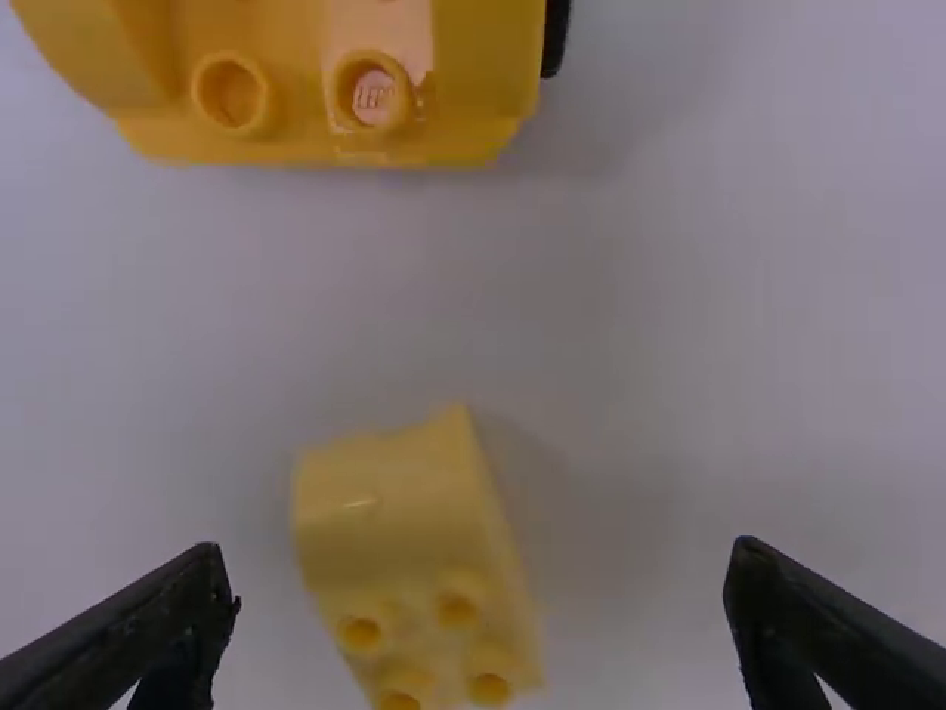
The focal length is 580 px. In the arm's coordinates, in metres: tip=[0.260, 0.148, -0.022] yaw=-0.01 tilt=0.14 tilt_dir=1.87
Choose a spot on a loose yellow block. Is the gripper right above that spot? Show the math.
Loose yellow block: pixel (401, 518)
Going straight down, the gripper lands at: (479, 574)
Gap right in the image ≈ -0.011 m
Gap up in the image ≈ 0.014 m
Image right, in the arm's axes = (cos(yaw), sin(yaw)) = (cos(-0.01), sin(-0.01)) = (1.000, -0.010)
Image up, in the arm's axes = (-sin(yaw), cos(yaw)) = (0.010, 1.000)
Move = gap right × image right + gap up × image up = -0.011 × (1.000, -0.010) + 0.014 × (0.010, 1.000) = (-0.011, 0.014) m
New position = tip + move = (0.260, 0.148) + (-0.011, 0.014) = (0.249, 0.162) m
Length of the move = √((-0.011)² + 0.014²) = 0.018 m
Lined up (within 0.02 m)? 0.018 < 0.02, so yes
